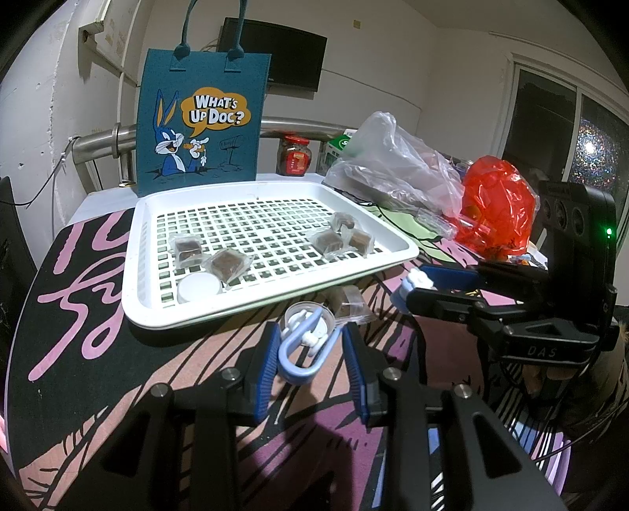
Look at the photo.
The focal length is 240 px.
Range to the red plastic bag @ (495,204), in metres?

0.348

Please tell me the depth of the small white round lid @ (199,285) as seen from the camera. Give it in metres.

0.176

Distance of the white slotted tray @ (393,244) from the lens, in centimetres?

29.3

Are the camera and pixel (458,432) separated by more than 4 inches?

no

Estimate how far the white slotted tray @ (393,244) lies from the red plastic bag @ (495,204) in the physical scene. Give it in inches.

10.4

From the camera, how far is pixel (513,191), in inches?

12.5

